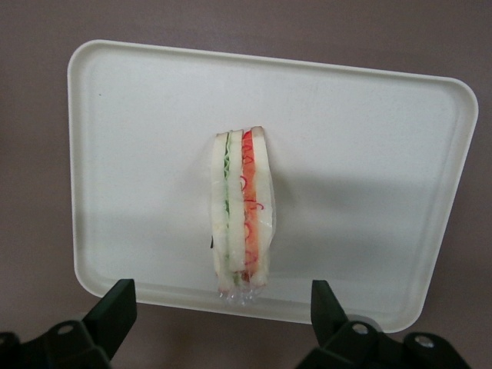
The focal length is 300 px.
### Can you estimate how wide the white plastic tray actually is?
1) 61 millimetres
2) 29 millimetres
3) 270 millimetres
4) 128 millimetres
3

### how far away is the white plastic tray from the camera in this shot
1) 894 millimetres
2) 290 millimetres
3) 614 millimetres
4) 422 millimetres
2

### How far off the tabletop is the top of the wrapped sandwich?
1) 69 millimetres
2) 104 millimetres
2

